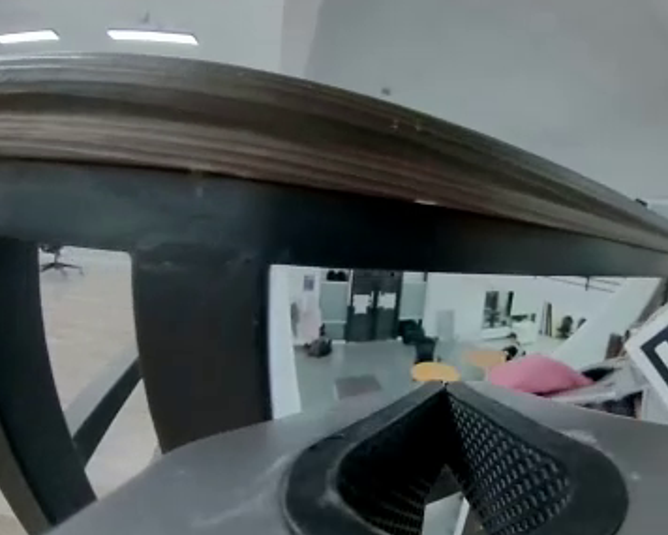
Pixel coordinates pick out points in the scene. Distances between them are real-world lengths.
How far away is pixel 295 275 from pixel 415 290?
3.89 metres

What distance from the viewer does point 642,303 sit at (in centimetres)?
265.6

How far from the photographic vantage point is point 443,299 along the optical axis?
30.121 ft

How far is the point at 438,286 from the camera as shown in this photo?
29.862 feet

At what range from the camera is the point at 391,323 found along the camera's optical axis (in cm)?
921.5

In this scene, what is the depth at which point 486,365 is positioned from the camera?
19.286 ft

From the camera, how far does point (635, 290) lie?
2.62 m

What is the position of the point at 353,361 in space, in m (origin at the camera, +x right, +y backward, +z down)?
(0.476, -8.140, 2.686)

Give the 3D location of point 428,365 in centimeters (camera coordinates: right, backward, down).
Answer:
(200.1, -598.7, 223.5)

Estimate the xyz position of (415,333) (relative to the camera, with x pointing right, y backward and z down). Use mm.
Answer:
(2583, -9041, 2214)

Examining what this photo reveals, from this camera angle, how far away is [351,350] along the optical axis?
8.79m

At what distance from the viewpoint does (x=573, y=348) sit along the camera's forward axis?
2.50m

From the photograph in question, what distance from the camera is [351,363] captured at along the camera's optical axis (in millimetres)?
8028
